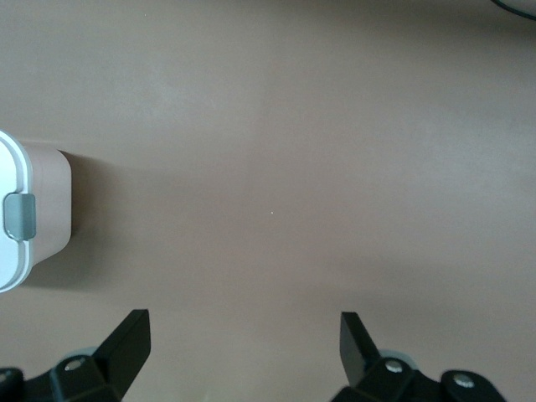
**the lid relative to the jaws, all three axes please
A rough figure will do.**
left: 30 cm, then up: 3 cm, then forward: 24 cm

